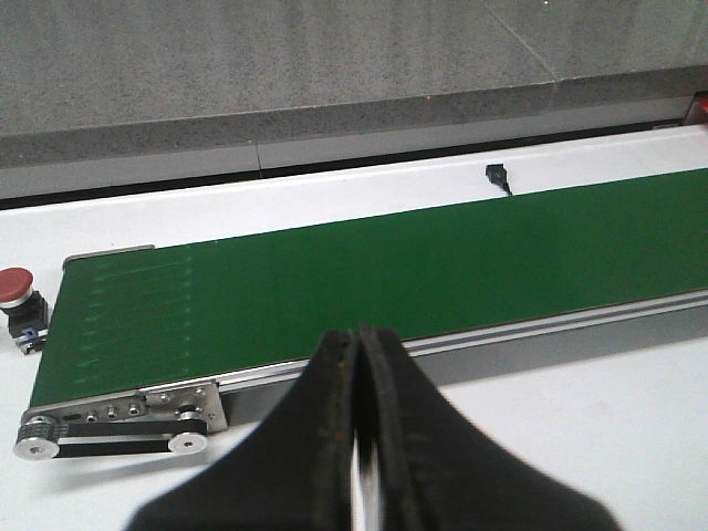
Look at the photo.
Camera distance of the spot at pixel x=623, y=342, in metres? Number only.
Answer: 0.489
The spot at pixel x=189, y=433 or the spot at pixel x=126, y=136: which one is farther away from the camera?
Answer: spot at pixel x=126, y=136
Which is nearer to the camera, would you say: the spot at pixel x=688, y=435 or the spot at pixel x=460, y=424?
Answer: spot at pixel x=460, y=424
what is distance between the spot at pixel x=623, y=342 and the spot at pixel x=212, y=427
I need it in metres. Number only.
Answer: 0.361
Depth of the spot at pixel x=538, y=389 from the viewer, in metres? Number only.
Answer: 0.458
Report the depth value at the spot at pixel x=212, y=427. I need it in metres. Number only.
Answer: 0.426
